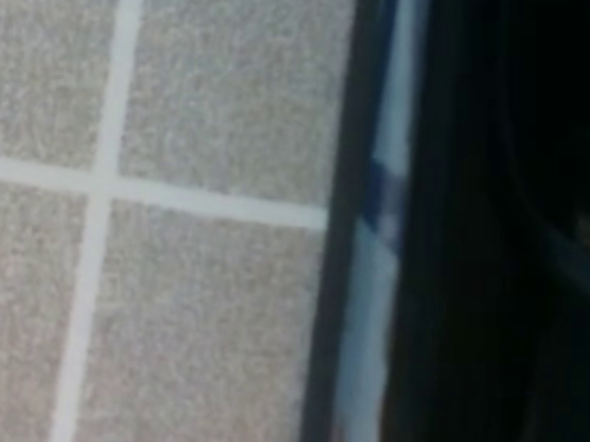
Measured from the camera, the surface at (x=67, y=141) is 149 millimetres away.
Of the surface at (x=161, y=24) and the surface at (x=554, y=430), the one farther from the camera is the surface at (x=161, y=24).
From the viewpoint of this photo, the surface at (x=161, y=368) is 153 millimetres away.
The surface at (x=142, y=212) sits 151 millimetres from the camera.
